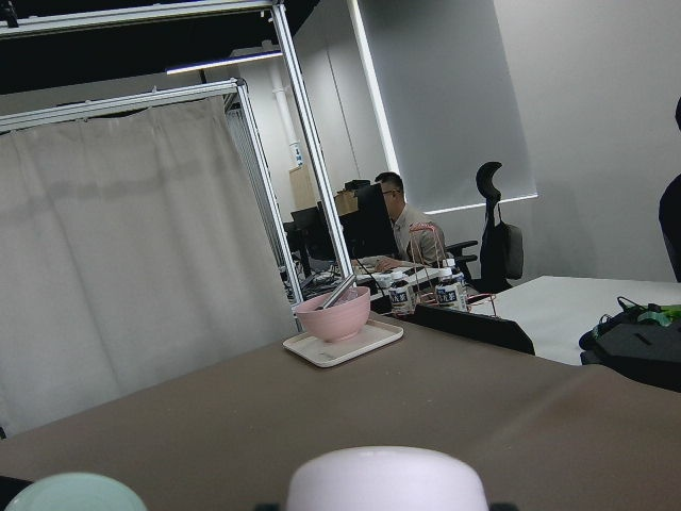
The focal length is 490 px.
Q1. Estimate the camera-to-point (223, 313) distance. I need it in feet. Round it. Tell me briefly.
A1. Roughly 6 feet from the viewpoint.

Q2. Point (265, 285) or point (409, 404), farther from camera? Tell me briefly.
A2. That would be point (265, 285).

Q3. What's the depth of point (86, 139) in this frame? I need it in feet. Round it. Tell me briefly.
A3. Estimated at 6 feet.

